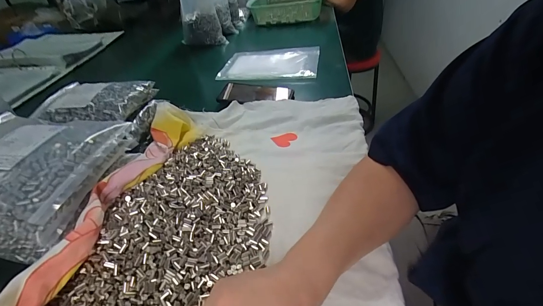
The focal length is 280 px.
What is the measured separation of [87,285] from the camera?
11.95 inches

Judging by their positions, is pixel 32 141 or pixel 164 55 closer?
pixel 32 141

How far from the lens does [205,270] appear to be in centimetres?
31.3

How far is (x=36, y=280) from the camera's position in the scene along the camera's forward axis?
27.7cm

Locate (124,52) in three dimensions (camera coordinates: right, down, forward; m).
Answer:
(-0.603, -0.412, 1.155)

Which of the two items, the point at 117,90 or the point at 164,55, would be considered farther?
the point at 164,55

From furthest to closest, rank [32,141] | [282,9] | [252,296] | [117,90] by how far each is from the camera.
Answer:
[282,9] > [117,90] > [32,141] > [252,296]

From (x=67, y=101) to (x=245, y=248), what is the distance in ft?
1.30

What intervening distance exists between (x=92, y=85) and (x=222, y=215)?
36.9 centimetres

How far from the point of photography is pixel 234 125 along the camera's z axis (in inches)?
21.85

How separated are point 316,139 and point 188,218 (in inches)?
10.12

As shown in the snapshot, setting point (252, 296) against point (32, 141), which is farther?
point (32, 141)

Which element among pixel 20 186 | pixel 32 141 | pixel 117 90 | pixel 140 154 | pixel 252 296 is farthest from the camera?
pixel 117 90

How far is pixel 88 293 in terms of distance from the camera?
296 millimetres

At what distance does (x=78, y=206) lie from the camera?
362 millimetres

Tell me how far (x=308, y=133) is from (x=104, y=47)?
1.03 metres

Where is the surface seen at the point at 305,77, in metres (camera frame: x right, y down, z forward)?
(0.083, -0.185, 0.689)

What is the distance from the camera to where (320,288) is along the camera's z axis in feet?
0.74

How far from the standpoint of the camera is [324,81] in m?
0.70

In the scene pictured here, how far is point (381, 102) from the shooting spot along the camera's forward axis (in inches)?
65.46

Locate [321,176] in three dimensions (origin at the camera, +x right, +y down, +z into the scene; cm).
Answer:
(7.5, 3.6, 42.4)

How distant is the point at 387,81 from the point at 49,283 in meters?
1.66

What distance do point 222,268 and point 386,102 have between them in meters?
1.61
